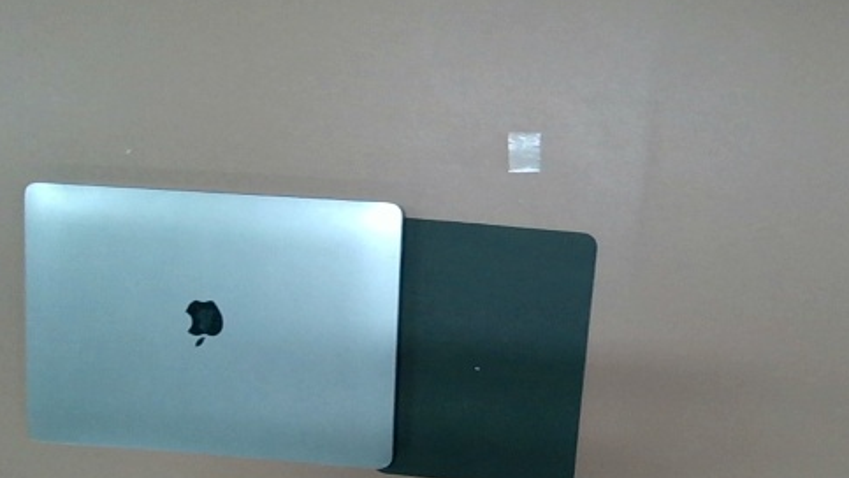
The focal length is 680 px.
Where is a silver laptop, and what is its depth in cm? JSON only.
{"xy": [203, 322], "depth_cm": 53.8}
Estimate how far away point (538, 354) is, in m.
0.536
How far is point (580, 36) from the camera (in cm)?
50.8
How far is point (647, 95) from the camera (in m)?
0.510
